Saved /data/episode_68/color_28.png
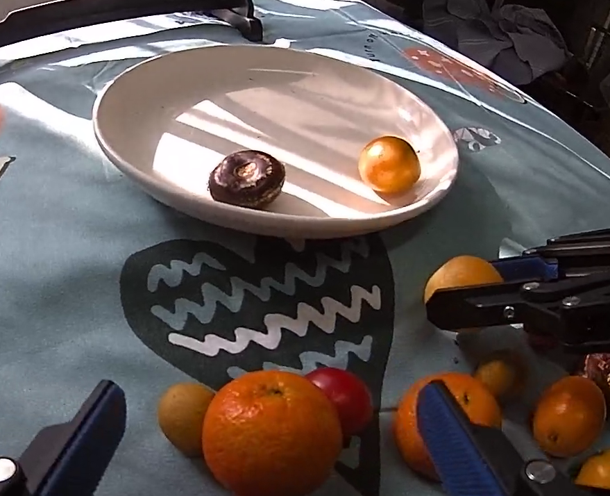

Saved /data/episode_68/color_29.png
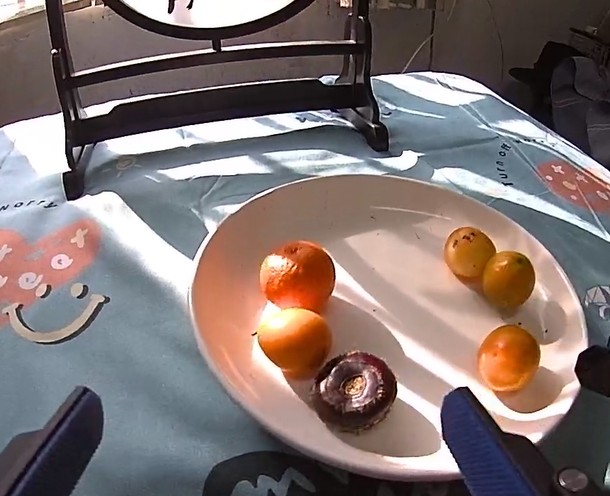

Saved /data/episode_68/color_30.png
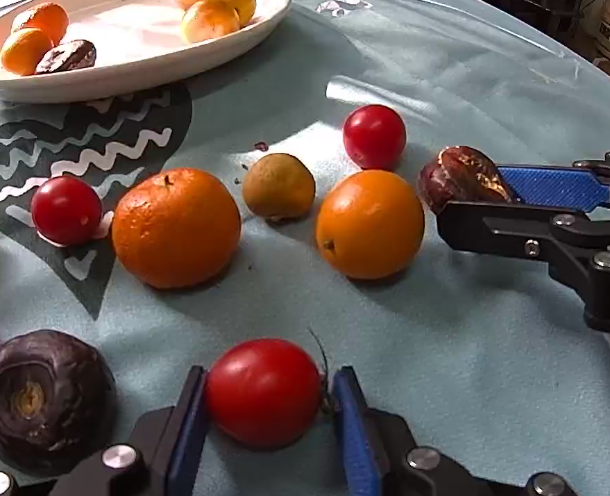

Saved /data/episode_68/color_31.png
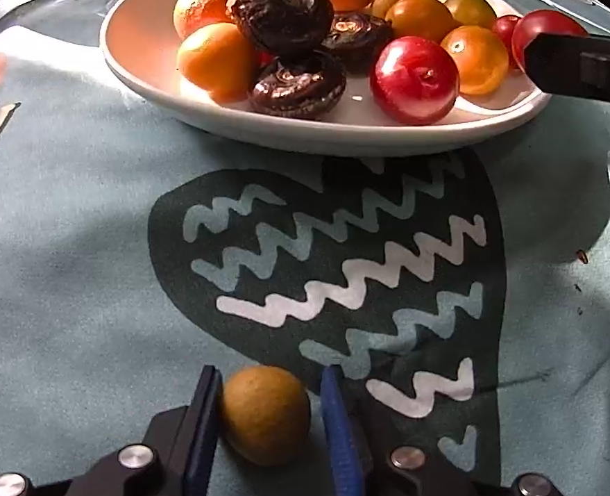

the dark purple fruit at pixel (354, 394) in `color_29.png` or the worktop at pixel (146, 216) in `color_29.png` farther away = The worktop.
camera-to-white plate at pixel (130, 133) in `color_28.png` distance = 26.4 centimetres.
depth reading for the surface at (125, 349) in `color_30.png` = 12.8 centimetres.
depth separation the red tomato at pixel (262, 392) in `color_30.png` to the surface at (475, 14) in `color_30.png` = 27.9 centimetres.
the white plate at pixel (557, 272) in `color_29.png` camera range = 27.1 centimetres.
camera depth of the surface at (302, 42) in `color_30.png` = 28.4 centimetres.
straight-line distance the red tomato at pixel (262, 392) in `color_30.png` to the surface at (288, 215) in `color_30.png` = 8.0 centimetres.
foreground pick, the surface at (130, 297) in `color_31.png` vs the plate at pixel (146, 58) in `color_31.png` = The surface at (130, 297) in `color_31.png`.
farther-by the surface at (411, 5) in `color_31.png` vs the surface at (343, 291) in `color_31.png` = 5.5 centimetres.
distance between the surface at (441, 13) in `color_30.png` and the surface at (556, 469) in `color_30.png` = 39.0 centimetres.
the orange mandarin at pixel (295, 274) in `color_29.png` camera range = 24.3 centimetres.
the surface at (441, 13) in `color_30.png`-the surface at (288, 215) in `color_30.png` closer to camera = The surface at (288, 215) in `color_30.png`.
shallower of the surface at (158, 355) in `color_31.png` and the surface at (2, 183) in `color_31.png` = The surface at (158, 355) in `color_31.png`.
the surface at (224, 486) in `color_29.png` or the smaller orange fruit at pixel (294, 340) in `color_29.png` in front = The surface at (224, 486) in `color_29.png`.
